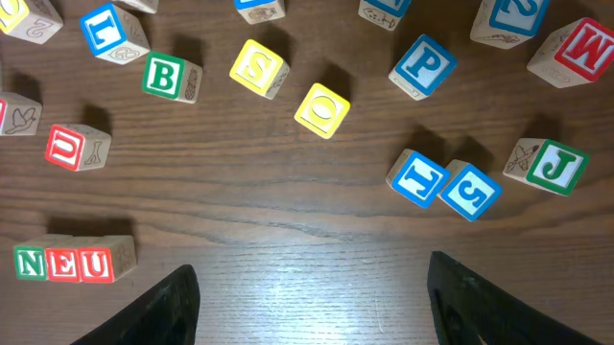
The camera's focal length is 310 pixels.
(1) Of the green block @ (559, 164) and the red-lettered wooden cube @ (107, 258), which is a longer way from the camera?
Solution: The red-lettered wooden cube is deeper.
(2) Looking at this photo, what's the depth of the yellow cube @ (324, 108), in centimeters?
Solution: The yellow cube @ (324, 108) sits about 21.5 cm away.
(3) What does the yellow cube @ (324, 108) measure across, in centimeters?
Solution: It measures about 3.0 cm.
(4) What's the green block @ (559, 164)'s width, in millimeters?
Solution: Something like 31 mm.
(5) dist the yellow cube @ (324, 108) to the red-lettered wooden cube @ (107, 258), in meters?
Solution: About 0.212 m.
